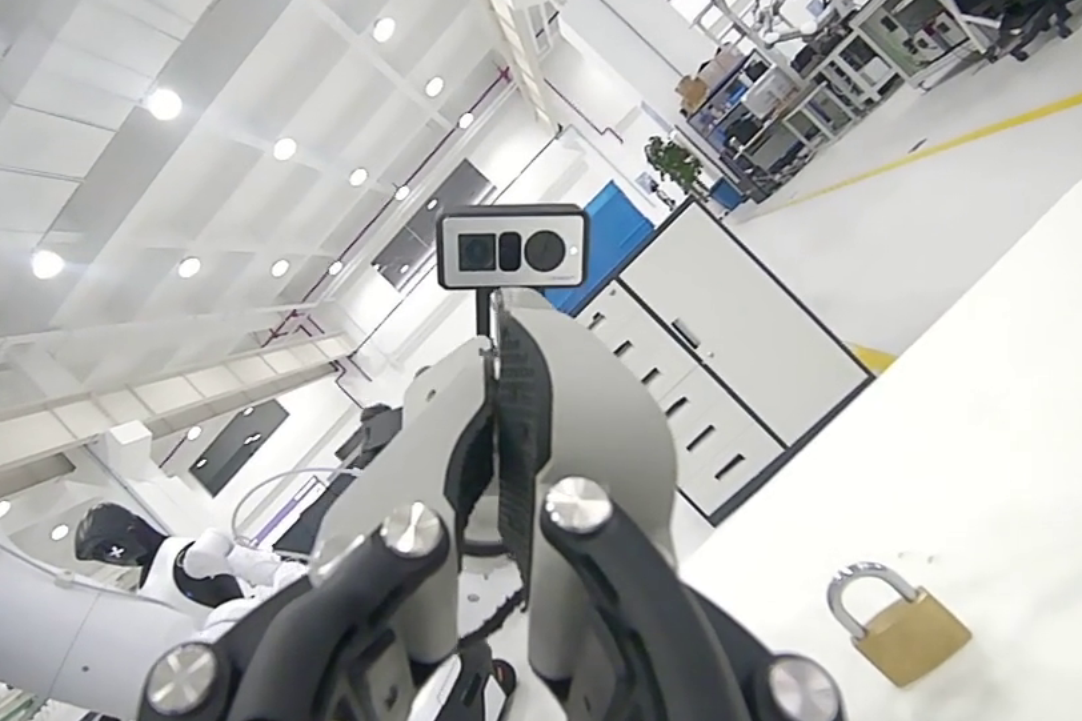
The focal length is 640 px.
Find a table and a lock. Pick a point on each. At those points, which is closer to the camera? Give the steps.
Table: at (1068, 349), depth ~ 37.6 cm
Lock: at (901, 629), depth ~ 29.4 cm
Compare the depths: 29.4 < 37.6
Answer: lock
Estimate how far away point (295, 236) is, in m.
6.011
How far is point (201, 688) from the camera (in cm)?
6.8
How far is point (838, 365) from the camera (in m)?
1.927
